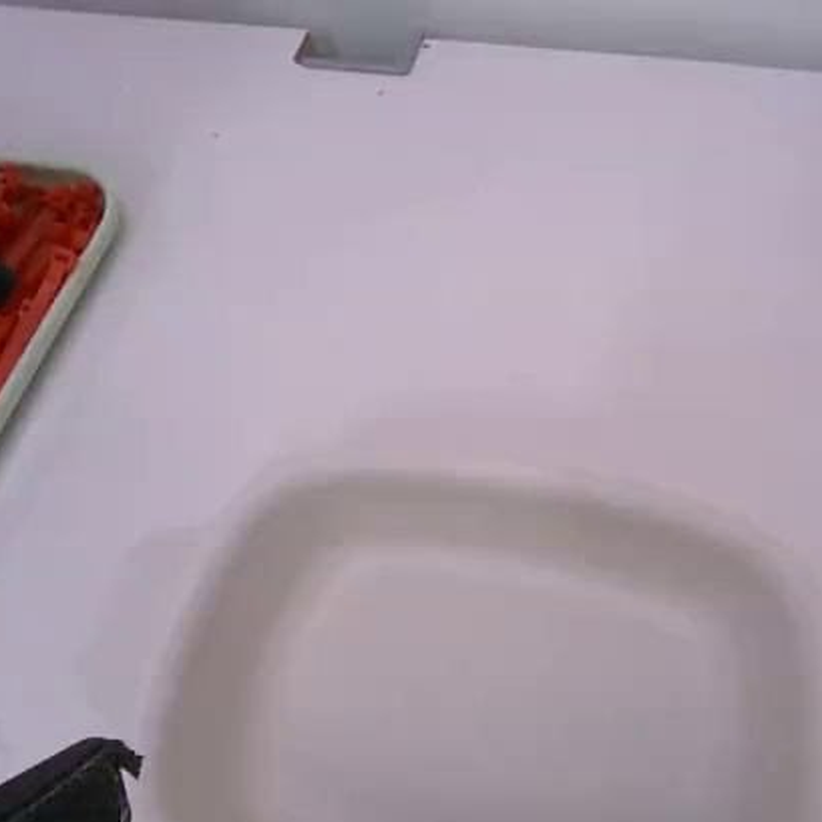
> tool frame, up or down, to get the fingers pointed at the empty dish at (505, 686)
Down.
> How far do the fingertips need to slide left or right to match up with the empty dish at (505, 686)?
Left by 2 millimetres.
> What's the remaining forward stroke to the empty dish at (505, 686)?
136 millimetres.
